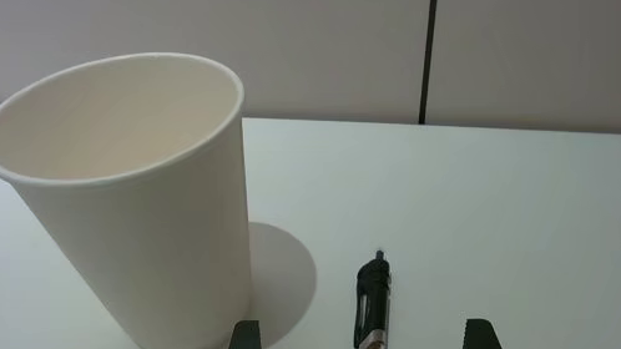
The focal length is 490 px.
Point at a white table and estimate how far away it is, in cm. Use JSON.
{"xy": [605, 217], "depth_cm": 28.5}
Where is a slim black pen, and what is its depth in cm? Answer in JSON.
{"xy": [373, 307], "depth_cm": 23.0}
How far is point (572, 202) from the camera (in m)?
0.295
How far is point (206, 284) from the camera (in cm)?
19.4
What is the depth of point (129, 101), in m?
0.204
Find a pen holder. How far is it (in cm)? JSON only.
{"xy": [129, 205], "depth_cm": 14.8}
